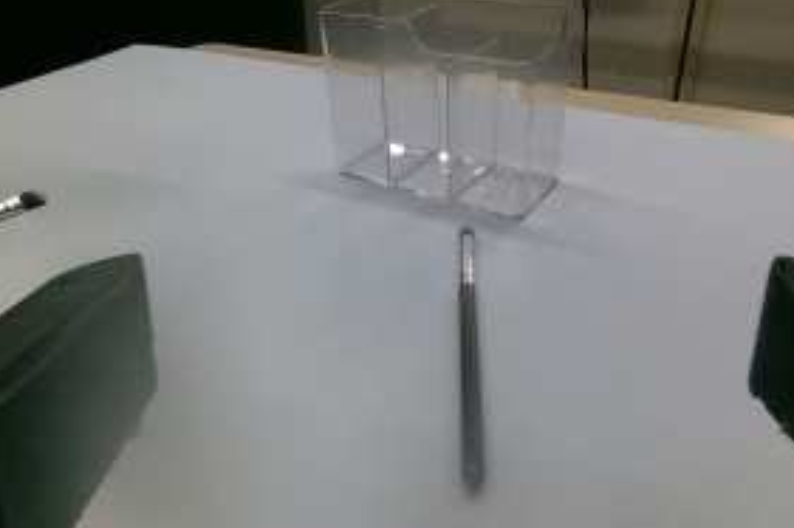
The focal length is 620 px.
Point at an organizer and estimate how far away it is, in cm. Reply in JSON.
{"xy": [447, 69], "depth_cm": 30.5}
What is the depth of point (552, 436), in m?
0.21
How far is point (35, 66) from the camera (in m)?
1.12
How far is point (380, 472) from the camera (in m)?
0.20
